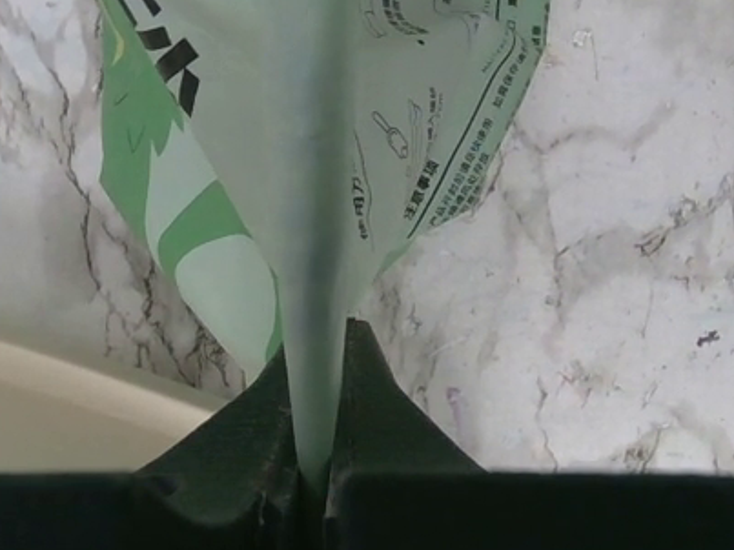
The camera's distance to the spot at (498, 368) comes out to 12.6 in.
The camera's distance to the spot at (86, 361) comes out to 9.2 in.
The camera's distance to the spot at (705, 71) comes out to 11.8 in.
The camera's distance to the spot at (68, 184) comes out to 11.9 in.
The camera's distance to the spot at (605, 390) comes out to 12.8 in.
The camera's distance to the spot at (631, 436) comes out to 12.9 in.
